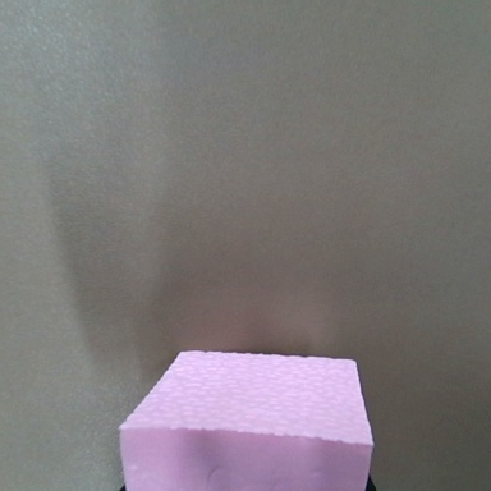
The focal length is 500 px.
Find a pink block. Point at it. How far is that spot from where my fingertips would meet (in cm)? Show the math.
Where the fingertips would meet: pixel (254, 464), depth ≈ 16.4 cm
Pink block: pixel (248, 448), depth ≈ 11.3 cm
Ahead = object depth - fingertip depth = 11.3 - 16.4 = -5.1 cm
Right of the fingertips ≈ 0.2 cm
Down from the fingertips ≈ -2.2 cm
Distance = sqrt(ahead^2 + right^2 + down^2) = sqrt((-5.1)^2 + 0.2^2 + (-2.2)^2) = 5.6 cm
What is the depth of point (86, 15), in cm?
14.4
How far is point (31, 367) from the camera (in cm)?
16.6
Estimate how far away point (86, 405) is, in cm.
17.1
